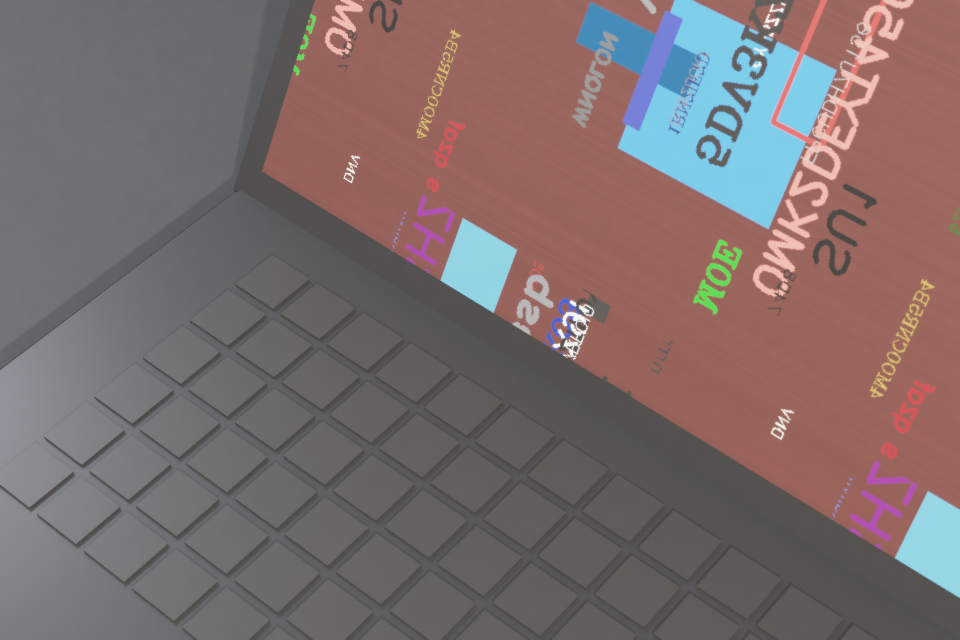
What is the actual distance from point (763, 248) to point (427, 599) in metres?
0.128

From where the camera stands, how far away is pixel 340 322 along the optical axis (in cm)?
54.6

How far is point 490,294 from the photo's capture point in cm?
53.7

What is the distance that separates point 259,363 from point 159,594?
82 mm

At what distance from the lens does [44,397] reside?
0.529 meters

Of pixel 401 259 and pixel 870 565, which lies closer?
pixel 870 565

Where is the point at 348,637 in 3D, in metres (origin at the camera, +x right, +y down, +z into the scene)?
(-0.034, 0.082, 0.473)

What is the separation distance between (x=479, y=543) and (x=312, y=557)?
0.045 m

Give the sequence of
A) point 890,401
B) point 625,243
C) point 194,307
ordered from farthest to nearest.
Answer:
point 194,307 → point 625,243 → point 890,401

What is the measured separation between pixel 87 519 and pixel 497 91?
166 millimetres

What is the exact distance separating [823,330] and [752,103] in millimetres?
62

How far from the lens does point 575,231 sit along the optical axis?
0.517m

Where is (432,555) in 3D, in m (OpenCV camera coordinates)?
(-0.013, 0.063, 0.490)

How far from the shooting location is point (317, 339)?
542 millimetres

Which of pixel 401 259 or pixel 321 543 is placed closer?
pixel 321 543

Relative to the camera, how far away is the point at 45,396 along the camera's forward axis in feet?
1.735

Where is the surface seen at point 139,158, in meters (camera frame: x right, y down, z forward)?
(-0.114, -0.054, 0.613)

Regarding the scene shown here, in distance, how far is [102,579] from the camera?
486 mm

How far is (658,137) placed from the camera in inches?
19.62

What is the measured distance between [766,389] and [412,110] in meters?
0.136

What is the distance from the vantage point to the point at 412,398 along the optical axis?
525 millimetres

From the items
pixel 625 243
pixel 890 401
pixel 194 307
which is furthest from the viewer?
pixel 194 307
